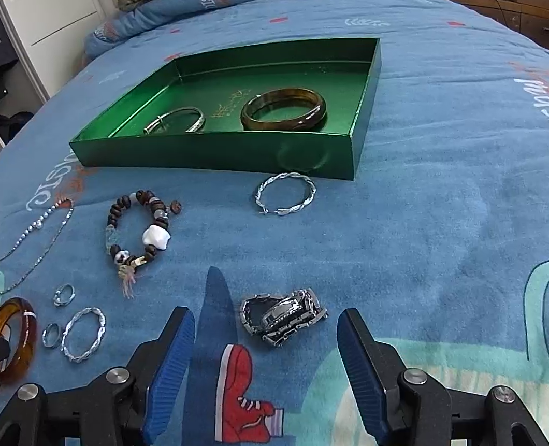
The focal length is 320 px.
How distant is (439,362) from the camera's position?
11.8 centimetres

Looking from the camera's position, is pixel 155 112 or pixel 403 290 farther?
pixel 155 112

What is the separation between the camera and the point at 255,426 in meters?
0.12

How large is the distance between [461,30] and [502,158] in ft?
1.35

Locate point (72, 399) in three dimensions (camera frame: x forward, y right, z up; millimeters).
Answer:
(64, -54, -48)

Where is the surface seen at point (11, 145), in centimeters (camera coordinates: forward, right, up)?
(59.0, -66.8, 20.2)

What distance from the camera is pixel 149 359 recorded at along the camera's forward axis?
0.08 metres

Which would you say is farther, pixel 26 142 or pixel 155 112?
pixel 26 142

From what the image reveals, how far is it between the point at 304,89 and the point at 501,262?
0.22 meters

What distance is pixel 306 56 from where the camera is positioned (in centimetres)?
35.6

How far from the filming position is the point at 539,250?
0.13 metres

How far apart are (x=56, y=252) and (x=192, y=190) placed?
138mm

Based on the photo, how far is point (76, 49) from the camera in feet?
4.37

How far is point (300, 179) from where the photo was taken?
21.3 cm

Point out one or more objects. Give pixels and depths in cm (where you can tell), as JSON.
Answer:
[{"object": "green tray", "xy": [215, 157], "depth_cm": 23.3}, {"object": "silver cuff", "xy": [175, 120], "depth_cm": 32.2}, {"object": "dark bangle", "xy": [284, 109]}, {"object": "silver metal watch", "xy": [284, 313], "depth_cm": 13.9}]

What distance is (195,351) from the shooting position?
147 millimetres

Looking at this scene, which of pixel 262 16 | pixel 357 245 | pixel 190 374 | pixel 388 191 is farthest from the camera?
pixel 262 16

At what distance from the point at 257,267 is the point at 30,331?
0.18 metres
